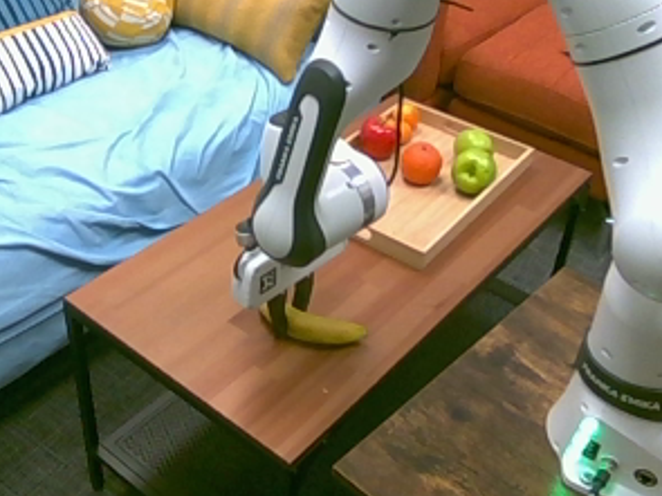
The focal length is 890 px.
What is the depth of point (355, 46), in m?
0.922
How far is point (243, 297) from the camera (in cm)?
116.3
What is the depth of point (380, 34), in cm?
90.9
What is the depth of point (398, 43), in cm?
91.4
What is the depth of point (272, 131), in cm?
108.9
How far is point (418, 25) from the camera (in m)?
0.910
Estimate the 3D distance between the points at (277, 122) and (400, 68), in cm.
21.2
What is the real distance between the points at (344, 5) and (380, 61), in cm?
7.0
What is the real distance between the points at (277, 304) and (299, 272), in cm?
5.3
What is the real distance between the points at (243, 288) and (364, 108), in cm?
33.1
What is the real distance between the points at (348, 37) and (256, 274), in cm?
36.2
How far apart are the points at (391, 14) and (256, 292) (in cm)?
43.2
